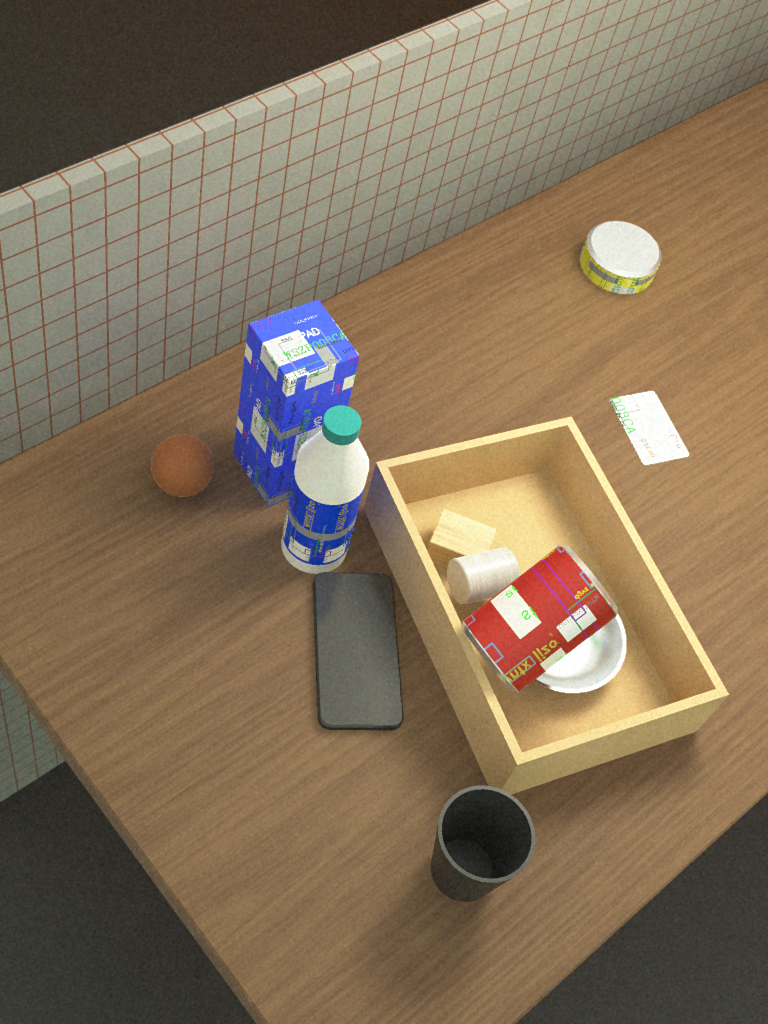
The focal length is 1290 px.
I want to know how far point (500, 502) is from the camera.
about 1.235 meters
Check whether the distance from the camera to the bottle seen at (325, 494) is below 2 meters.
yes
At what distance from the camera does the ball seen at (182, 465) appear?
about 1.140 meters
